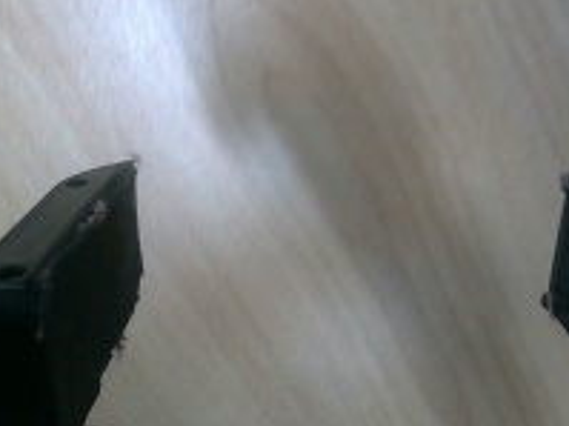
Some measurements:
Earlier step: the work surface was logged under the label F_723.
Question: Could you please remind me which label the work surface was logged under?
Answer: Label F_723

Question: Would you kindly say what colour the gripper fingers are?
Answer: The gripper fingers are black.

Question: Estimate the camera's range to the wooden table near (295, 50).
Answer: 13.0 cm

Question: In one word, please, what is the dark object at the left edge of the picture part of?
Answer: Gripper

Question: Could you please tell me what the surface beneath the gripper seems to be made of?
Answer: It seems to be made of wood or a wood-look laminate.

